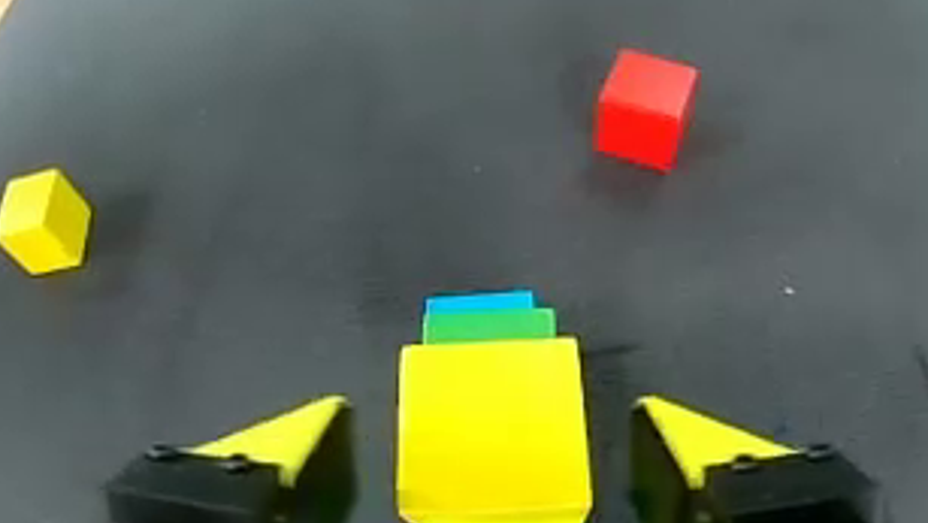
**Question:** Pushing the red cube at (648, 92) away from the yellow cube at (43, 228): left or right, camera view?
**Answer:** right

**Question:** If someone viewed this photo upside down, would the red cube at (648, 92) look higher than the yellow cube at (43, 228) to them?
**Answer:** no

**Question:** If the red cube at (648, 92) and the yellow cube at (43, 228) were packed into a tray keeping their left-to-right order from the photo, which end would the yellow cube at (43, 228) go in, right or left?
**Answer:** left

